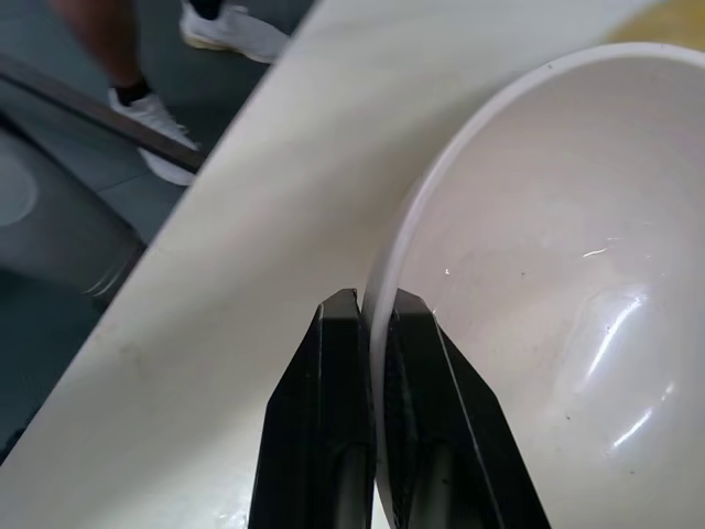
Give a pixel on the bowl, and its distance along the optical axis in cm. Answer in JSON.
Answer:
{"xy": [550, 287], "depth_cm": 13.5}

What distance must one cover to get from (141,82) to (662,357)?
3.514 feet

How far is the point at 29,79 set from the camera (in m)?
0.895

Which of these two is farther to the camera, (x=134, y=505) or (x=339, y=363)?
(x=134, y=505)

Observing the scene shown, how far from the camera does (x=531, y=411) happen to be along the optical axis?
5.37 inches

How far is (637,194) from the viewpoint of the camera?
5.15 inches

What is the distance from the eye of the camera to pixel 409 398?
6.4 cm

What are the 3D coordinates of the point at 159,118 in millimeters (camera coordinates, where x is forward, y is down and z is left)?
(956, -322, 415)

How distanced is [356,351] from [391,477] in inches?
0.85

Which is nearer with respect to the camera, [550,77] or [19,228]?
[550,77]

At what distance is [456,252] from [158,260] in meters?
0.193

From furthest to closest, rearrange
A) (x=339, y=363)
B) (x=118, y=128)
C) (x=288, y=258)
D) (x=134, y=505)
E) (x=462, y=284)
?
(x=118, y=128)
(x=288, y=258)
(x=134, y=505)
(x=462, y=284)
(x=339, y=363)

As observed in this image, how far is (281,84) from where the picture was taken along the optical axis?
30.3 cm

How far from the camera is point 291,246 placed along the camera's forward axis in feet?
0.894

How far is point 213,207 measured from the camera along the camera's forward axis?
0.268m

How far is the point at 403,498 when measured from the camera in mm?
67

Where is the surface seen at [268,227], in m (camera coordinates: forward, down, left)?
(0.273, -0.023, 0.049)

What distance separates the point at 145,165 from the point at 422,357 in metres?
1.110
